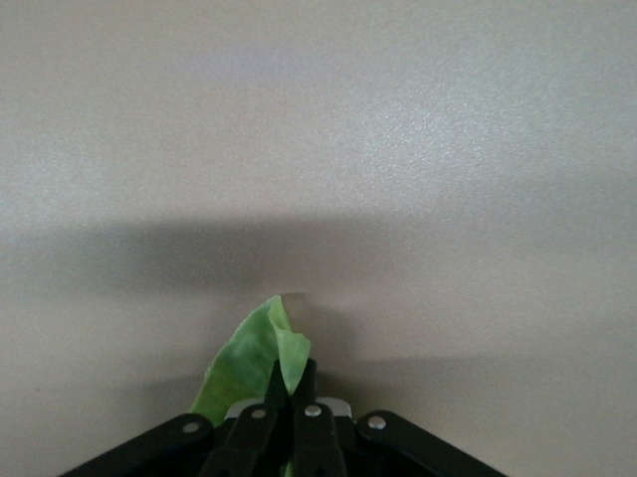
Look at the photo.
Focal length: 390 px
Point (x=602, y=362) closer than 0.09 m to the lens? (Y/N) N
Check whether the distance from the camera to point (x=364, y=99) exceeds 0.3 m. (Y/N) N
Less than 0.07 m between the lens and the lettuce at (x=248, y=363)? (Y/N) N
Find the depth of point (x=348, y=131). about 0.142 m
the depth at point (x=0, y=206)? about 0.150 m
